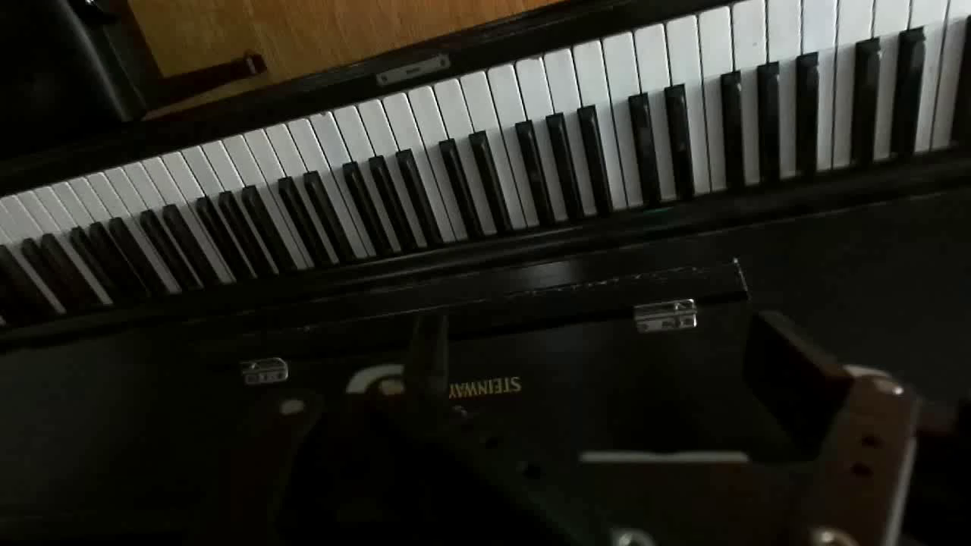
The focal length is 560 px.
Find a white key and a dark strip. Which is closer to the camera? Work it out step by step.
White key: pixel (588, 51), depth ≈ 43.5 cm
Dark strip: pixel (406, 158), depth ≈ 49.5 cm
Comparison: 43.5 < 49.5
Answer: white key
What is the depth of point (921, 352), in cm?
36.1
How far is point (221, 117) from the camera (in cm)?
52.7
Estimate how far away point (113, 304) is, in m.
0.640
